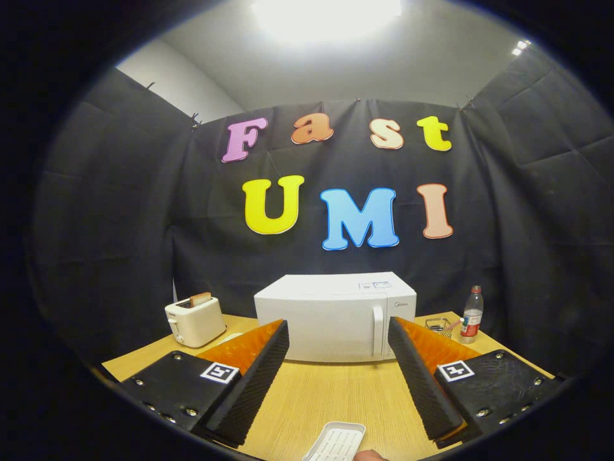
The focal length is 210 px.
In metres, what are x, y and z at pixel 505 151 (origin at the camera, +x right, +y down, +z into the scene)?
(0.886, -0.449, 0.564)

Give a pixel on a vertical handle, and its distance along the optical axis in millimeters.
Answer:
[378,330], 401 millimeters

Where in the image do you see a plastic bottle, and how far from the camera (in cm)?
(471, 315), 39.2 cm

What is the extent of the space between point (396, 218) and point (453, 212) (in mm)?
291

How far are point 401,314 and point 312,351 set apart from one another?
245mm

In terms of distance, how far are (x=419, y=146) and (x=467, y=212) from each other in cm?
45.1

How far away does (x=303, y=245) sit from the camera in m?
0.920

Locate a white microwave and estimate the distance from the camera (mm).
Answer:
(334, 317), 429 mm

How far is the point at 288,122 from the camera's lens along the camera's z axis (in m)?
1.034

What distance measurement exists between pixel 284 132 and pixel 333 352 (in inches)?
44.66

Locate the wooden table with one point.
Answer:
(334, 397)

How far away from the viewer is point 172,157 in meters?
0.930

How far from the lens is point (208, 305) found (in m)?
0.632

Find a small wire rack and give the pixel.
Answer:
(439, 325)

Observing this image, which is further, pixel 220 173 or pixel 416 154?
pixel 220 173

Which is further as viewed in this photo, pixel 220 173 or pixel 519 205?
pixel 220 173

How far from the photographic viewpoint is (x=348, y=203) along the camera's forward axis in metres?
0.904

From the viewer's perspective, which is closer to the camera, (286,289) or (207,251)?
(286,289)

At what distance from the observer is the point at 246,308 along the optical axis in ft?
2.974

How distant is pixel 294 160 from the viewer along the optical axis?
0.986 meters

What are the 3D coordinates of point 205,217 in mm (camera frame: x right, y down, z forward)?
(-527, -81, 994)

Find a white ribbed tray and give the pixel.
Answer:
(334, 442)

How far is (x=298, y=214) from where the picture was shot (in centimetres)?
94.1
